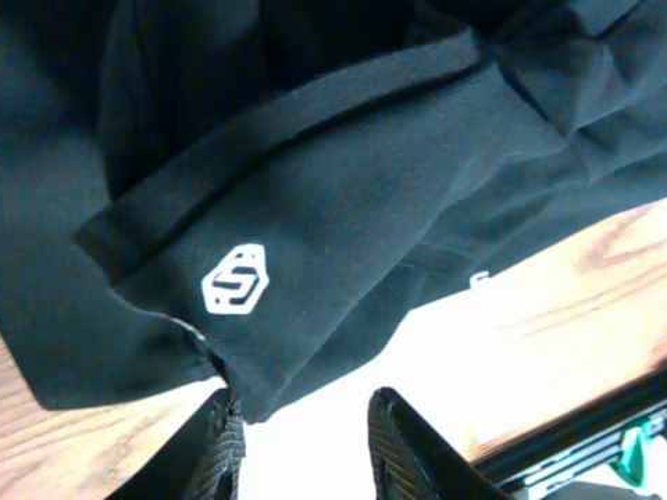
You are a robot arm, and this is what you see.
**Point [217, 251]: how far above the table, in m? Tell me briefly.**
Point [217, 251] is 0.071 meters above the table.

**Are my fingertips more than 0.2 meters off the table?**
No.

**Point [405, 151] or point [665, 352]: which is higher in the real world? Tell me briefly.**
The one that's higher is point [405, 151].

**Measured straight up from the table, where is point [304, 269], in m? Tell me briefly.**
Relative to the table, the height of point [304, 269] is 0.070 meters.

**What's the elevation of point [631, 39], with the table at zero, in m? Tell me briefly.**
Measured up from the table, point [631, 39] is at 0.022 meters.

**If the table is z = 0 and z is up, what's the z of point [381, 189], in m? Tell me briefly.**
Point [381, 189] is 0.067 meters above the table.

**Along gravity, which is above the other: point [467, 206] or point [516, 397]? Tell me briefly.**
The one that's higher is point [467, 206].

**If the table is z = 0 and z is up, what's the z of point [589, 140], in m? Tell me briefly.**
Relative to the table, the height of point [589, 140] is 0.021 meters.

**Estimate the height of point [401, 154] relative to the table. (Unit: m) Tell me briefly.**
Measured up from the table, point [401, 154] is at 0.065 meters.

